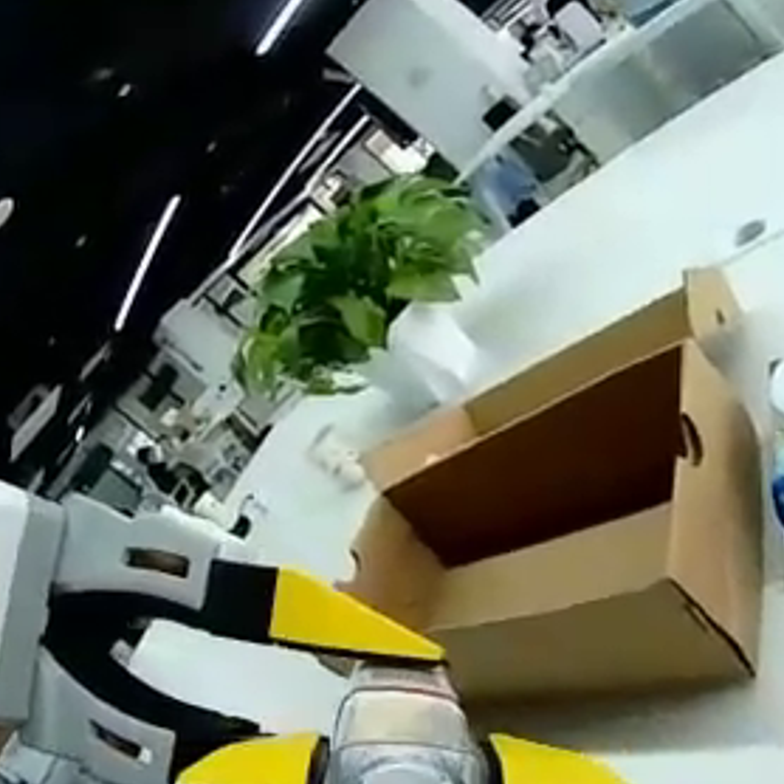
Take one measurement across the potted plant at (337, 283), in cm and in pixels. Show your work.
Actual size ≈ 24.4 cm
Endpoints: (264, 279), (458, 292)
Apparent size = √((458 − 264)² + (292 − 279)²) = 194 px
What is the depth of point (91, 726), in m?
0.151
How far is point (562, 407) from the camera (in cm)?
35.5
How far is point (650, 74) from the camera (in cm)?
90.6
